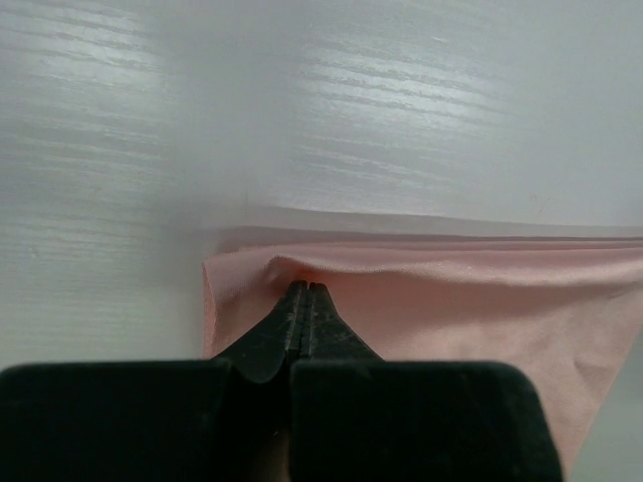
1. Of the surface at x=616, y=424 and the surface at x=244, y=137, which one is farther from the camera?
surface at x=616, y=424
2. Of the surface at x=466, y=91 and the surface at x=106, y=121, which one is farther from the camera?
surface at x=466, y=91
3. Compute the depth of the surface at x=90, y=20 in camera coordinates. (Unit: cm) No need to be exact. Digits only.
11
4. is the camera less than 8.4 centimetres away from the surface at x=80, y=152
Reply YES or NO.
NO.
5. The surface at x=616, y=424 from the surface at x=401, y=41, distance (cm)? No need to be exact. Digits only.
30
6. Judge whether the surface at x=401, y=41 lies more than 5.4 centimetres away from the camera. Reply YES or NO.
YES.
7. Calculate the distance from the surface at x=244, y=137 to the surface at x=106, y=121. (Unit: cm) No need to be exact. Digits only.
4
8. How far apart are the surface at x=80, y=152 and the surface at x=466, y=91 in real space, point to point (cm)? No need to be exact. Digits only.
14
